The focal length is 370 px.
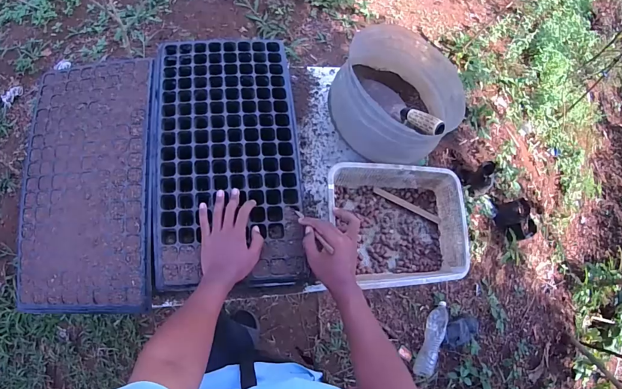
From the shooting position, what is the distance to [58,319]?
3.694 feet

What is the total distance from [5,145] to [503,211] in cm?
235.7

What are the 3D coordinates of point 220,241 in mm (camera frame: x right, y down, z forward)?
(-150, 78, 598)

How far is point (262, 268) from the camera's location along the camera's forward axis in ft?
2.057

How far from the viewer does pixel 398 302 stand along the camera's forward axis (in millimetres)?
1442

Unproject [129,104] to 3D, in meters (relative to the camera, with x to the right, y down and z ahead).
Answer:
(-0.352, -0.190, 0.659)

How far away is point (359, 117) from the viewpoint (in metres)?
0.658

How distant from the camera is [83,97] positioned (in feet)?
2.105

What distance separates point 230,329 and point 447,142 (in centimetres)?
127.7

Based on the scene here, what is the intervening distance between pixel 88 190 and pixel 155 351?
38.7cm

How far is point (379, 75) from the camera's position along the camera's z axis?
81.2cm

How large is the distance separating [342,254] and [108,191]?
428 millimetres

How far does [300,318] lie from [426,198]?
2.623ft

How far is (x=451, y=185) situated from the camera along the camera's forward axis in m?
0.742

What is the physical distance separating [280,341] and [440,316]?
2.220 feet

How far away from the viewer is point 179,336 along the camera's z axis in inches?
15.23

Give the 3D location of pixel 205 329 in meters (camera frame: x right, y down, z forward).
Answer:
(-0.133, 0.173, 0.438)

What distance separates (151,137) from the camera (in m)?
0.652
